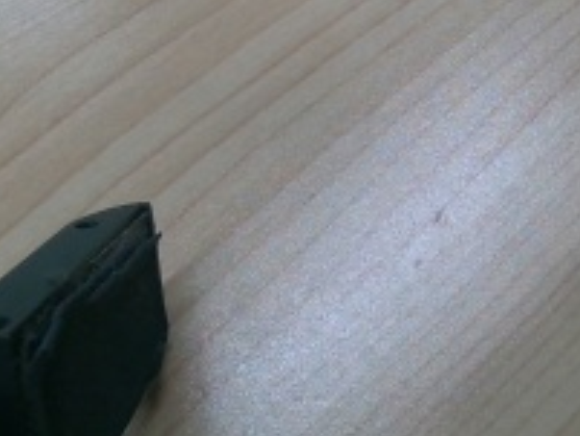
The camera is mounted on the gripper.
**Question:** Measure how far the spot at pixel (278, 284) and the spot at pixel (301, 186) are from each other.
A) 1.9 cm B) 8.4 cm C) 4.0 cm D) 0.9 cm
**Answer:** A

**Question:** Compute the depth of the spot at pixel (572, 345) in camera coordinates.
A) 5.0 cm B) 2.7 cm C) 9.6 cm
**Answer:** C

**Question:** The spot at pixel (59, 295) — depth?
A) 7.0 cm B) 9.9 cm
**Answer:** A

